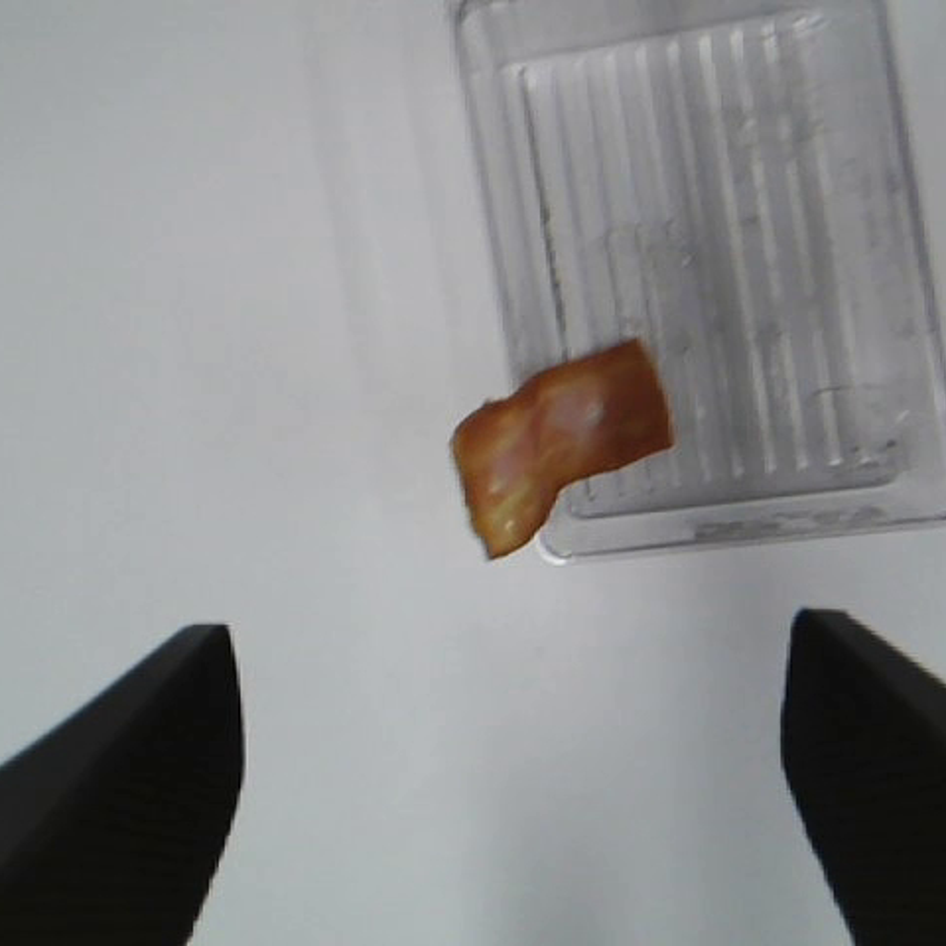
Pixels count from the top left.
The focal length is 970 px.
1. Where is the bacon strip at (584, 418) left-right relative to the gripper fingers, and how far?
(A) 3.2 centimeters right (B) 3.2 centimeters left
A
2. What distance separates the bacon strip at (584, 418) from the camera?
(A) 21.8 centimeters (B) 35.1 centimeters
B
